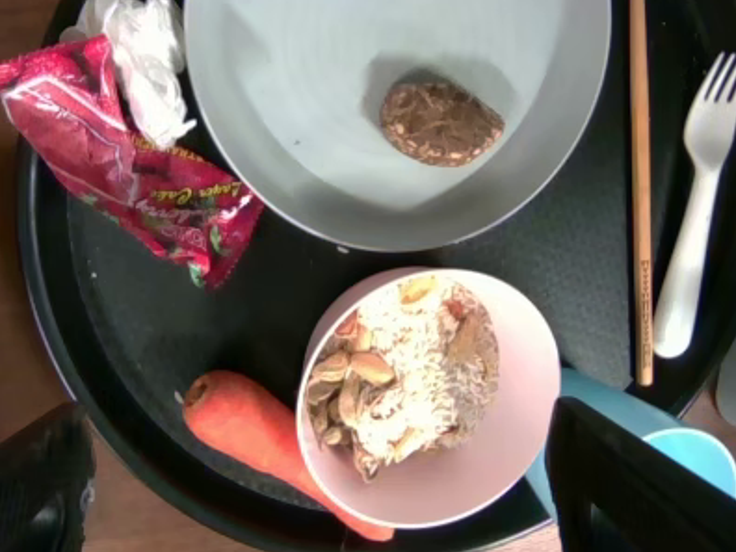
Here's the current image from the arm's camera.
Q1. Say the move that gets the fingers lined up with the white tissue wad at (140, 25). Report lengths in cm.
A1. 6.8 centimeters left; 3.9 centimeters up

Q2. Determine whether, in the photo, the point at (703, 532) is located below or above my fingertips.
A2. below

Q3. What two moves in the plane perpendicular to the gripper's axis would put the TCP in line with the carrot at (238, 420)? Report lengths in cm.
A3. 3.7 centimeters left; 11.8 centimeters down

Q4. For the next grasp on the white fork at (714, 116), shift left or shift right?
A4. right

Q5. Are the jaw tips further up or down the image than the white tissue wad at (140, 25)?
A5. down

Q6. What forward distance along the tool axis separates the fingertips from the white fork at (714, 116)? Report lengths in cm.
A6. 22.5 centimeters

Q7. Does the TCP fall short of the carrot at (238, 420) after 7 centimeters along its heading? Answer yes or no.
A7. yes

